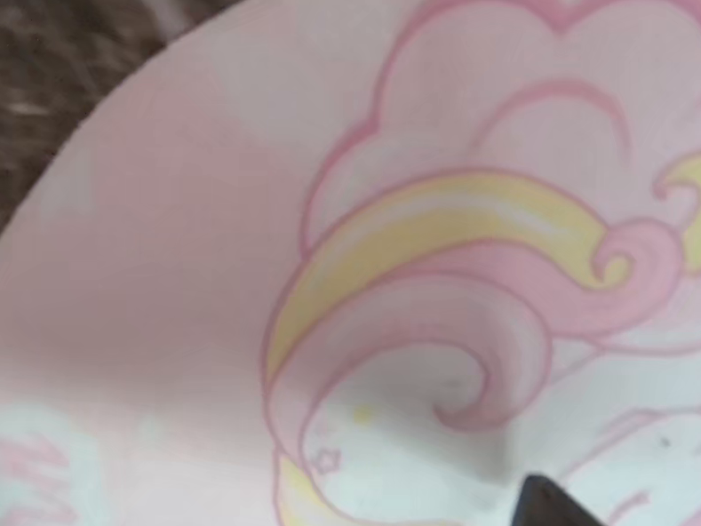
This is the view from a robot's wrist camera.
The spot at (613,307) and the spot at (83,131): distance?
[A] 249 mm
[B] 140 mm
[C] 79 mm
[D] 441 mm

C

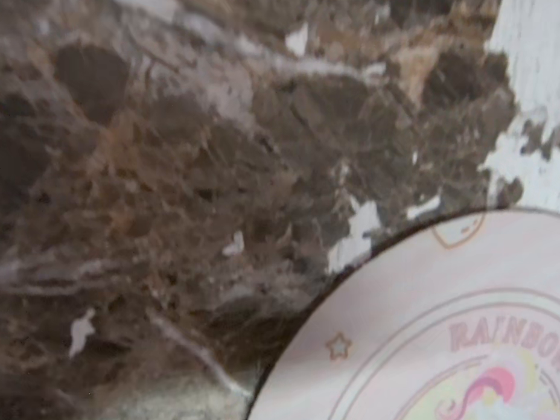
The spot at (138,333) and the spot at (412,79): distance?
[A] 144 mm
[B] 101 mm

B

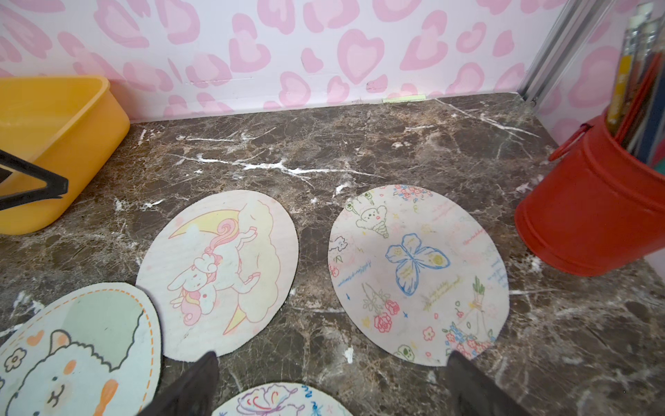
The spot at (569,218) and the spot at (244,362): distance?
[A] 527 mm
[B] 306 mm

B

